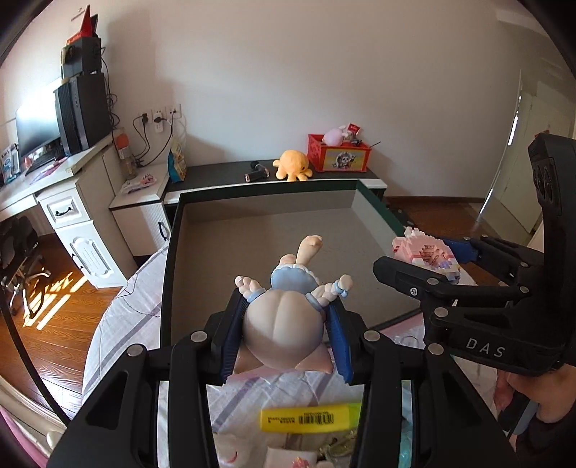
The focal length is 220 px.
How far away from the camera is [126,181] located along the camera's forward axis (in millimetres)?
956

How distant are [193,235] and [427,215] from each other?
2.020m

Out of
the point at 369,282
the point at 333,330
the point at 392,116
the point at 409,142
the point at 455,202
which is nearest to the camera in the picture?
the point at 333,330

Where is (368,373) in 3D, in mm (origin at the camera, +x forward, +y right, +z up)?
(60, 29, -46)

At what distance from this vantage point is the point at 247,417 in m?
0.141

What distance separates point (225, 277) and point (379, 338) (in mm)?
206

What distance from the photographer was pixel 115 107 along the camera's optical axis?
31.76 inches

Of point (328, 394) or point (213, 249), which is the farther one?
point (213, 249)

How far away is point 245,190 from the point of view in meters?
0.307

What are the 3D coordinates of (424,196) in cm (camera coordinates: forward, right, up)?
(181.3, 138.2, 39.2)

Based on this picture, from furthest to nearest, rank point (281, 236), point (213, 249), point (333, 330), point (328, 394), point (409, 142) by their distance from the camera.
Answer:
point (409, 142) > point (281, 236) > point (213, 249) > point (328, 394) > point (333, 330)

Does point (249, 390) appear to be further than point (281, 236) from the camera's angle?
No

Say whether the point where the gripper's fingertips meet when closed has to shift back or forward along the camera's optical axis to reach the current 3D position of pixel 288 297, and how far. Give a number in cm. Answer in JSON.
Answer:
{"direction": "back", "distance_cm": 3.0}

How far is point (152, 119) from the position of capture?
0.926m

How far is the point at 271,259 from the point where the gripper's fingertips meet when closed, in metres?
0.148

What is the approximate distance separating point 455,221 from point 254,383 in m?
2.330

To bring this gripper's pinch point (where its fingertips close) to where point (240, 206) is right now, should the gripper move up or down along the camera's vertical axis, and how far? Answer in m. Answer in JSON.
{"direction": "up", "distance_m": 0.080}

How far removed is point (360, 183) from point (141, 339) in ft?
1.212

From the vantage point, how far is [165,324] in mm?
149

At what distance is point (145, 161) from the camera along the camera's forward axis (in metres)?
1.051

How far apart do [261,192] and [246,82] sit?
1.000 meters

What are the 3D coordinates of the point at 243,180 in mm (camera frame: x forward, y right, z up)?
(1061, -194, 278)

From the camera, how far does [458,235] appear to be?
5.032 ft

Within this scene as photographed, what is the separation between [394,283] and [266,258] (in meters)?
0.177

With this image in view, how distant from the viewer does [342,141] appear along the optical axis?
1141mm

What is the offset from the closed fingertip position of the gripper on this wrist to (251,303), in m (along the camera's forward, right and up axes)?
(-0.027, -0.015, 0.002)

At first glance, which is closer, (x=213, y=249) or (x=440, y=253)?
(x=440, y=253)
